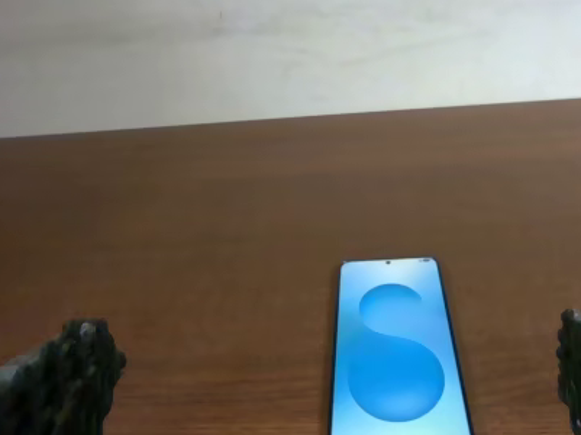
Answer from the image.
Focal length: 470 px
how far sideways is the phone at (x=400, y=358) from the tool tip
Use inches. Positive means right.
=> +1.4
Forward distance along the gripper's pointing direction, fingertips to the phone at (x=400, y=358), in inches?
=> 5.3
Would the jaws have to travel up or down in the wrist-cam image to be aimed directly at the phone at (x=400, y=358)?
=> down
